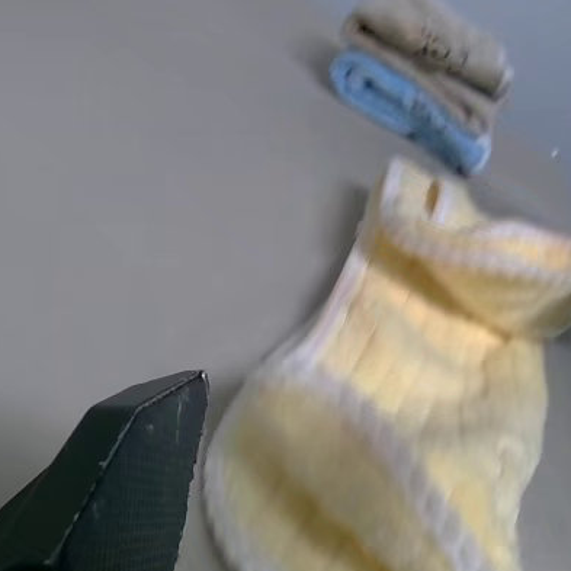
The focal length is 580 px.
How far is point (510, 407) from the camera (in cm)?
25.1
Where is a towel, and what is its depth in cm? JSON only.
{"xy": [372, 456], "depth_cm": 14.4}
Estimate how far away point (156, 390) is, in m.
0.085
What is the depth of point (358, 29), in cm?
48.0
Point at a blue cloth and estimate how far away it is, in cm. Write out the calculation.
Pixel: (369, 86)
Endpoints: (333, 63), (486, 161)
Size in the image = sqrt((486 - 333)**2 + (161 - 63)**2) = 182 px
Actual size ~ 15.9 cm
Depth = focal length * actual size / size in the image = 580 * 15.9 / 182 = 50.7 cm
